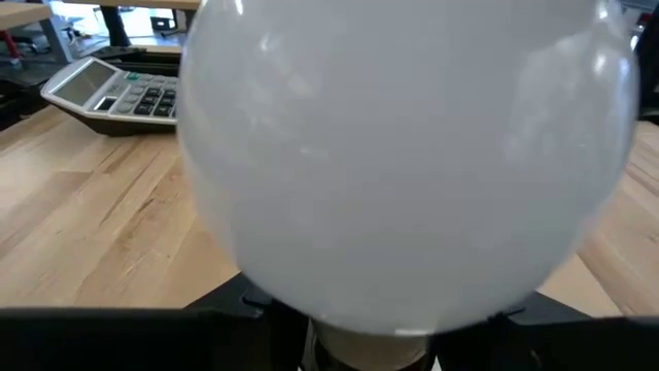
fingers-to-bulb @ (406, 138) vertical offset, gripper frame:
0.046 meters up
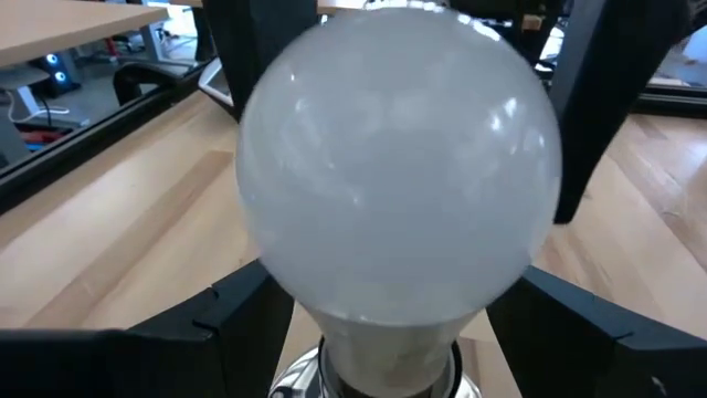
fingers-to-bulb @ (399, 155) vertical offset, gripper frame:
0.045 meters up
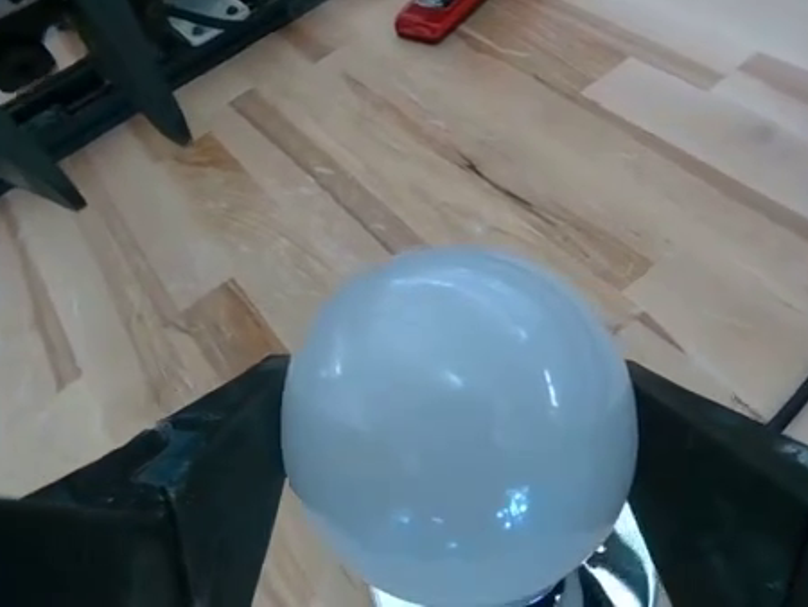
fingers-to-red stapler vertical offset, gripper frame:
0.084 meters up
